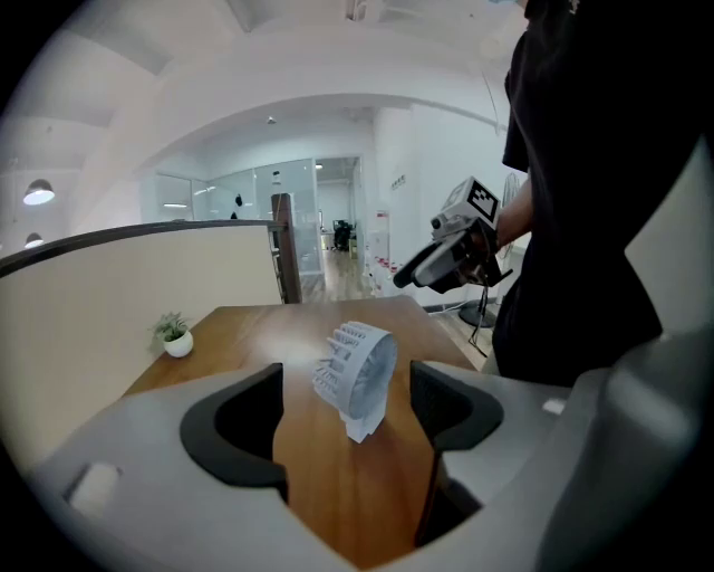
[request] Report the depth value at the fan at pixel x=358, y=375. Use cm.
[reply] 9.4 centimetres
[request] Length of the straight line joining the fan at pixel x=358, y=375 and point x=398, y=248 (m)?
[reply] 2.172 metres
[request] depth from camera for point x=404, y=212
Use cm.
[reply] 183.8 centimetres
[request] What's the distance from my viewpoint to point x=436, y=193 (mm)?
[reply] 1386 millimetres
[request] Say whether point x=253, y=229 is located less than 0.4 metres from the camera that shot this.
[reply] Nope
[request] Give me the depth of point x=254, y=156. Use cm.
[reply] 261.9 centimetres
